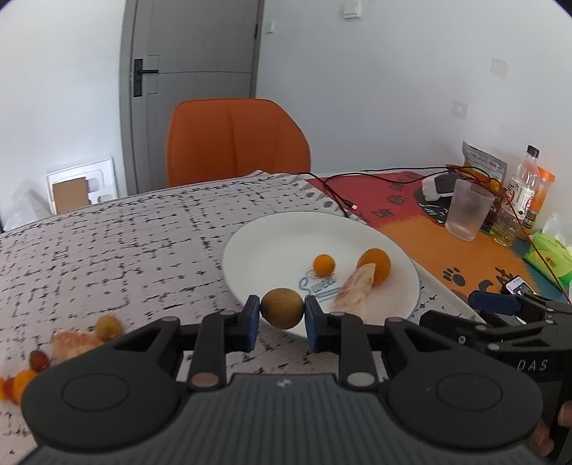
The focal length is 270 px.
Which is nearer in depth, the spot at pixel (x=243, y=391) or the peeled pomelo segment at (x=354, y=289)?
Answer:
The spot at pixel (x=243, y=391).
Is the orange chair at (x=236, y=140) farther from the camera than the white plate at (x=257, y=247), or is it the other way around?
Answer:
The orange chair.
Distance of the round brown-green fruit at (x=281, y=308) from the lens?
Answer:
5.5 in.
